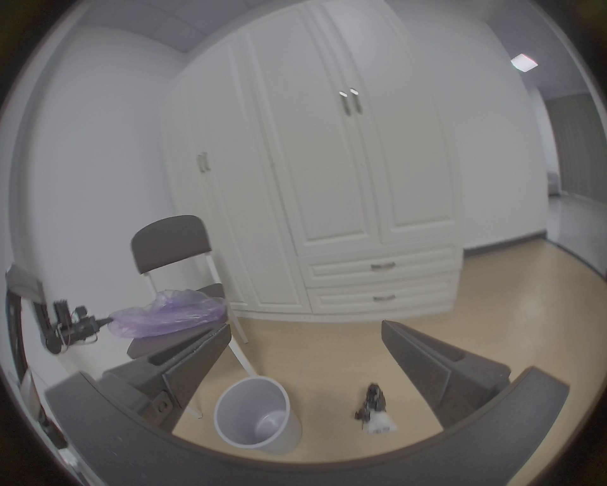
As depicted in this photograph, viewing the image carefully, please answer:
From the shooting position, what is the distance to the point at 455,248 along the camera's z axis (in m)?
0.570

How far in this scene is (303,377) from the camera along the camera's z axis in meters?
0.599

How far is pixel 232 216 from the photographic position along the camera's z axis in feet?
2.745

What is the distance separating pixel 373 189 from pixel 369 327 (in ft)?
2.290

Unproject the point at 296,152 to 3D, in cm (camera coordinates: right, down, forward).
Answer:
(-2.9, -38.5, 64.4)

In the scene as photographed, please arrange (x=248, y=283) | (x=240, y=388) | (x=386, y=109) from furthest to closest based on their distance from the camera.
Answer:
1. (x=248, y=283)
2. (x=386, y=109)
3. (x=240, y=388)

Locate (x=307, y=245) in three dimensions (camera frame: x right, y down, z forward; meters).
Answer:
(0.021, 0.007, 0.772)

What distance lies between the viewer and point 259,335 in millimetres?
920

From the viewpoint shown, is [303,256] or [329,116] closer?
[329,116]

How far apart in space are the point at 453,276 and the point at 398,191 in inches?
19.75

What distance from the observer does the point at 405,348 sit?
0.065 m

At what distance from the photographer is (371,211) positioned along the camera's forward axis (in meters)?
0.645

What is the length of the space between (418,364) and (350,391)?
0.693 m

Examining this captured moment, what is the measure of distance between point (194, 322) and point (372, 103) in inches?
39.00

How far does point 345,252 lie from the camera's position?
28.76 inches

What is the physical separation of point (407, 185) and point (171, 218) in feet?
3.417

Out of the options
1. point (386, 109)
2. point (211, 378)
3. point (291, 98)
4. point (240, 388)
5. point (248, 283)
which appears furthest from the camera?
point (248, 283)

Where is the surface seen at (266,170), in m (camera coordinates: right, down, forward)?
(-0.172, -0.335, 0.704)

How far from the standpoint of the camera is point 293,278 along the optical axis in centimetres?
85.8

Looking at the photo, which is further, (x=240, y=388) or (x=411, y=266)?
(x=411, y=266)

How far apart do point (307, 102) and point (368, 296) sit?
93.2cm

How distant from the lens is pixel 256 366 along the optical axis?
0.694 m

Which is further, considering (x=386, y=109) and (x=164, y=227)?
(x=164, y=227)
